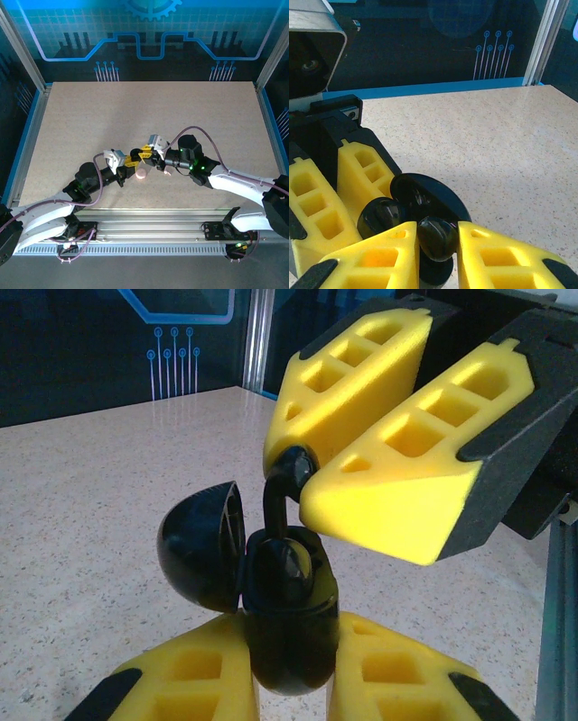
If you measured straight from the charging case at (x=289, y=640) to the tabletop at (x=109, y=496) with a ruler, what would you get? Answer in a sentence.

That's roughly 0.406m.

I need the depth offset of the spot at pixel (x=326, y=454) relative to the open black case at (x=200, y=545), please. Tell me briefly.

Around 0.036m deeper.

Can you tell how far the spot at pixel (x=387, y=690) is from the camera? Answer in a sentence.

The spot at pixel (x=387, y=690) sits about 0.055m away.

So is the spot at pixel (x=228, y=507) further from the camera than 0.1m, would you say? Return a boolean.

false

Report the depth value at the spot at pixel (x=217, y=306). Tell me briefly.

Roughly 0.726m.

Depth reading at the charging case at (x=289, y=640)? Tell me briefly.

Somewhere near 0.064m.

does the spot at pixel (x=214, y=679) exceed 0.04m in distance from the camera
Return a boolean.

true

From where the camera sits, does the spot at pixel (x=496, y=541) lie nearer than the spot at pixel (x=293, y=541)? Return a boolean.

false

